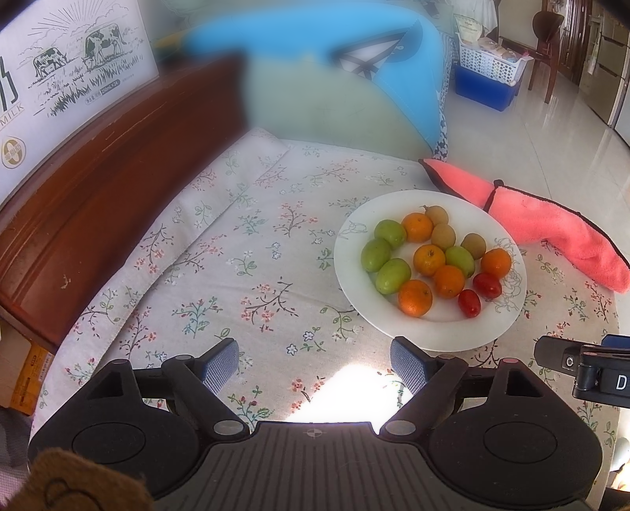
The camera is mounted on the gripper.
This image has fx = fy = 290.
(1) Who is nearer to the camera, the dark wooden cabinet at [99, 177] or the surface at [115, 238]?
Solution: dark wooden cabinet at [99, 177]
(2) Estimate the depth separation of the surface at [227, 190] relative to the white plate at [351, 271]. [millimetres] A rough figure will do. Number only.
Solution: 102
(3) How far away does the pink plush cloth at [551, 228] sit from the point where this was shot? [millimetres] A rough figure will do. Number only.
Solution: 260
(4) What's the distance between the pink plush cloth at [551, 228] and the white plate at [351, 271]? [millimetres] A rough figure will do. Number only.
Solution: 250
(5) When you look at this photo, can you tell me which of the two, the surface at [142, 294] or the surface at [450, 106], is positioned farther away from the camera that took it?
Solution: surface at [450, 106]
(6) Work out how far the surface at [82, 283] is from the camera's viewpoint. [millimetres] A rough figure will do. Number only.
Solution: 240
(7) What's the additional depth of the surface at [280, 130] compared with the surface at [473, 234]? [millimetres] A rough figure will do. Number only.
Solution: 187
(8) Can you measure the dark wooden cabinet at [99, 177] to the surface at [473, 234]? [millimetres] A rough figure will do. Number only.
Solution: 391
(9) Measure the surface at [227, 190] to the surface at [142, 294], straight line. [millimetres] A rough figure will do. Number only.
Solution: 181
